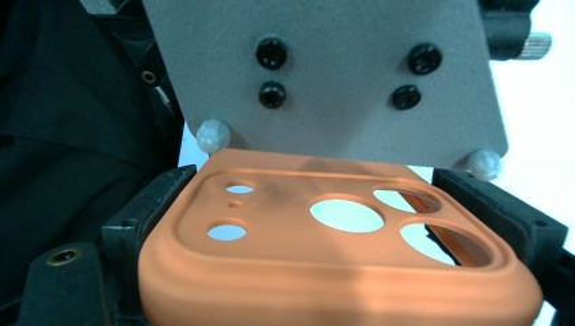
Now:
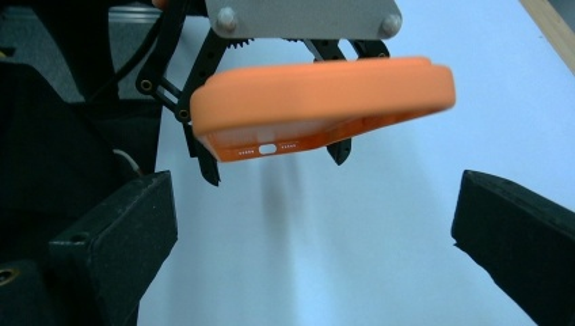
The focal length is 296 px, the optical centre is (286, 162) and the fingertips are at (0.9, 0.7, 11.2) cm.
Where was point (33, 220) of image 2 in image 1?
[64, 152]
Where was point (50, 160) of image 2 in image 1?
[79, 90]
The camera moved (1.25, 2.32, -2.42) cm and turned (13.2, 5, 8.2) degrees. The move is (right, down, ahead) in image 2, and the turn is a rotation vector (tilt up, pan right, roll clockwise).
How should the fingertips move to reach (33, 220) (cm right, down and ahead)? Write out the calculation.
In image 1: (64, 152)
Lens distortion: small
With the camera's turn undone = (64, 152) rotated by (-13.2, -5, -8.2) degrees = (18, 260)
Disparity in y = 260 - 220 = 40 px
Pixels from centre = 260 - 162 = 98 px
Depth = (focal length · move down - pixels from centre · move ahead) / disparity = (296 · 2.32 - 98 · (-2.42)) / 40 = (686.72 - (-237.16)) / 40 = 923.88 / 40 = 23.1 cm
Right of the camera ≈ -20.0 cm
Down from the camera ≈ 4.6 cm
Offset = (right, down, depth) - fingertips = (-20.0, 4.6, 23.1) - (0.9, 0.7, 11.2) = (-20.9, 3.9, 11.9) cm
Between the fingers? no
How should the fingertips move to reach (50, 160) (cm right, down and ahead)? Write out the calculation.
In image 1: (79, 90)
Lens distortion: small
With the camera's turn undone = (79, 90) rotated by (-13.2, -5, -8.2) degrees = (38, 190)
Disparity in y = 190 - 160 = 30 px
Pixels from centre = 190 - 162 = 28 px
Depth = (focal length · move down - pixels from centre · move ahead) / disparity = (296 · 2.32 - 28 · (-2.42)) / 30 = (686.72 - (-67.76)) / 30 = 754.48 / 30 = 25.1 cm
Right of the camera ≈ -20.3 cm
Down from the camera ≈ -0.1 cm
Offset = (right, down, depth) - fingertips = (-20.3, -0.1, 25.1) - (0.9, 0.7, 11.2) = (-21.2, -0.8, 13.9) cm
Between the fingers? no
